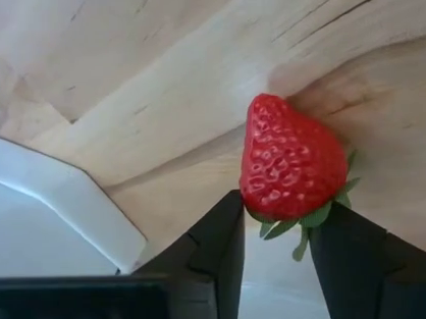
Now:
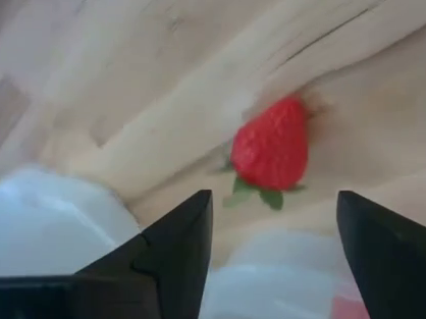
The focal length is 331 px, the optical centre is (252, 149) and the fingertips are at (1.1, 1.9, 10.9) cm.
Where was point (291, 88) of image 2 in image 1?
[323, 67]
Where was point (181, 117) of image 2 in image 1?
[173, 95]
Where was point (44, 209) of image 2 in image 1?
[4, 193]
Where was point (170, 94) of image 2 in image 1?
[158, 64]
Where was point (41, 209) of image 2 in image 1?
[0, 193]
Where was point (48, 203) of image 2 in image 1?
[8, 186]
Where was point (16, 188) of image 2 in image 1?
out of view
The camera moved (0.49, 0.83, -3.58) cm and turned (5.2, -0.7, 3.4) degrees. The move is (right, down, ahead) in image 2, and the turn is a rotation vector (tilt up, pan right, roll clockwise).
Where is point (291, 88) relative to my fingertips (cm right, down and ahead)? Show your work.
Same point in image 1: (323, 67)
Lens distortion: small
With the camera's turn undone = (323, 67) rotated by (-5.2, 0.7, -3.4) degrees = (322, 94)
Disparity in x = 322 - 291 = 31 px
Pixels from centre = 322 - 252 = 70 px
Depth = (focal length * move right - pixels from centre * move ahead) / disparity = (331 * 0.49 - 70 * (-3.58)) / 31 = (162.19 - (-250.6)) / 31 = 412.79 / 31 = 13.3 cm
Right of the camera = (x - centre x) * depth / focal length = (291 - 252) * 13.3 / 331 = 1.6 cm
Down from the camera = (y - centre y) * depth / focal length = (88 - 149) * 13.3 / 331 = -2.5 cm
From the fingertips = (right, down, depth) - fingertips = (1.6, -2.5, 13.3) - (1.1, 1.9, 10.9) = (0.5, -4.4, 2.4) cm
Is that point where the fingertips would close? no
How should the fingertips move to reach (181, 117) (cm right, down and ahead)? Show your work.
Same point in image 1: (173, 95)
Lens distortion: small
With the camera's turn undone = (173, 95) rotated by (-5.2, 0.7, -3.4) degrees = (176, 130)
Disparity in y = 130 - 117 = 13 px
Pixels from centre = 130 - 149 = -19 px
Depth = (focal length * move down - pixels from centre * move ahead) / disparity = (331 * 0.83 - (-19) * (-3.58)) / 13 = (274.73 - 68.02) / 13 = 206.71 / 13 = 15.9 cm
Right of the camera = (x - centre x) * depth / focal length = (181 - 252) * 15.9 / 331 = -3.4 cm
Down from the camera = (y - centre y) * depth / focal length = (117 - 149) * 15.9 / 331 = -1.5 cm
From the fingertips = (right, down, depth) - fingertips = (-3.4, -1.5, 15.9) - (1.1, 1.9, 10.9) = (-4.5, -3.4, 5.0) cm
Is that point where the fingertips would close? no
